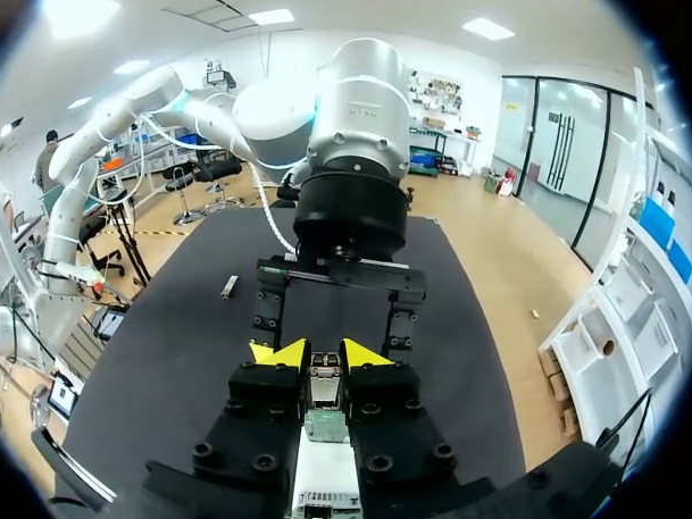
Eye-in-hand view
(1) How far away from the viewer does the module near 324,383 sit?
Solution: 10.7 centimeters
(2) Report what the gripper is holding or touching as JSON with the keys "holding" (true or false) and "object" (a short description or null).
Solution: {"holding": true, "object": "small metallic electronic module with a connector port"}
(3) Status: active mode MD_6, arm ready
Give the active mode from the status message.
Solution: The active mode is MD_6.
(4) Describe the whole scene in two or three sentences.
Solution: A wide-angle view shows a bright lab or workshop with white robot arms around a dark-topped table. A black gripper with yellow tips is in the foreground, and another black gripper on a robot arm is above the table. Behind them are stools, a workbench with tools on the wall, glass doors and a white shelf unit on the right.
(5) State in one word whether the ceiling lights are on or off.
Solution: On
